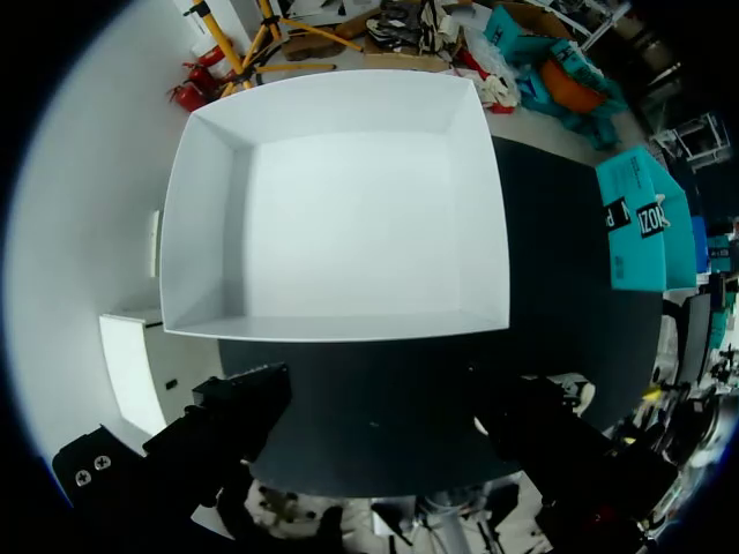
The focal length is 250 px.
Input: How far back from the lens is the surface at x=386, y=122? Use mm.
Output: 314 millimetres
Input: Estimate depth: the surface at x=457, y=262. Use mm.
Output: 344 millimetres
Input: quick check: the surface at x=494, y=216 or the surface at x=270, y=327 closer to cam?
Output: the surface at x=494, y=216
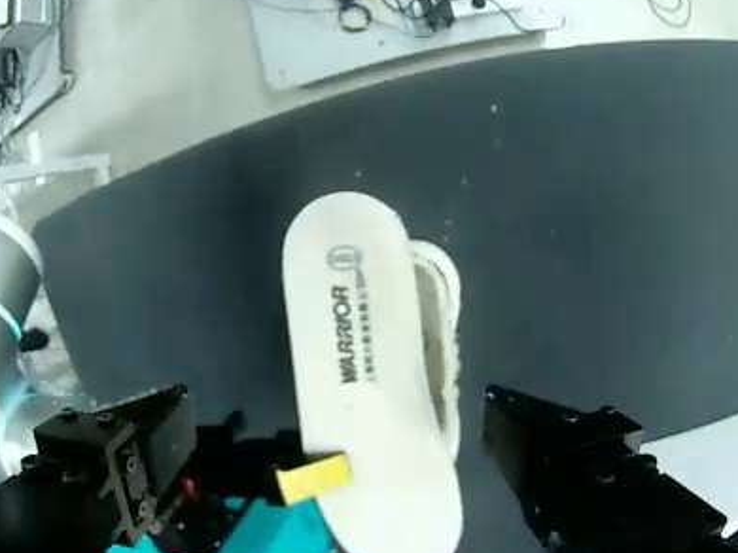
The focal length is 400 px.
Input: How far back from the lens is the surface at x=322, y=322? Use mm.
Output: 198 millimetres
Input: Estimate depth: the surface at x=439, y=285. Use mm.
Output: 284 millimetres
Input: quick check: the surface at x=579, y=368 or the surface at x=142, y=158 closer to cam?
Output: the surface at x=579, y=368
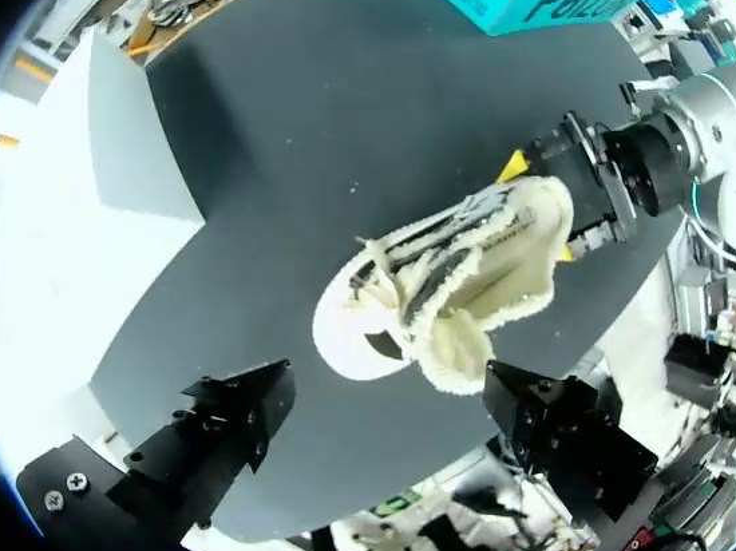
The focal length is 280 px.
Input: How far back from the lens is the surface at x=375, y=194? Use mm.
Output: 252 millimetres
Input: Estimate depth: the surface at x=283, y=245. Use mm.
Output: 251 millimetres
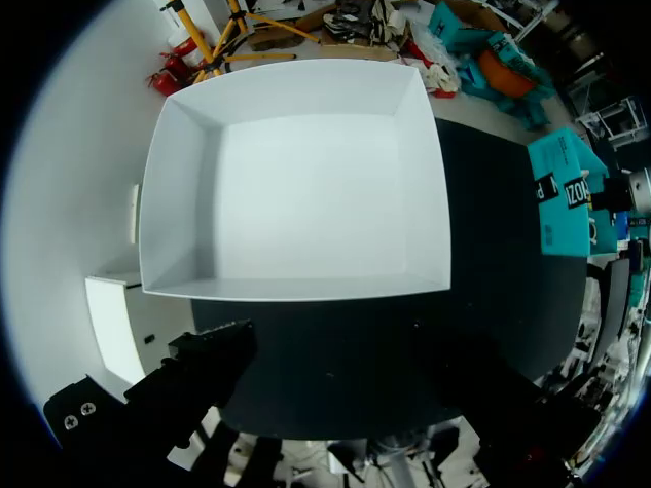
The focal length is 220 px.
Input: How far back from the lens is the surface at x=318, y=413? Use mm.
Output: 341 millimetres
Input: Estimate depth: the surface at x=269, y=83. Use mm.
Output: 247 millimetres
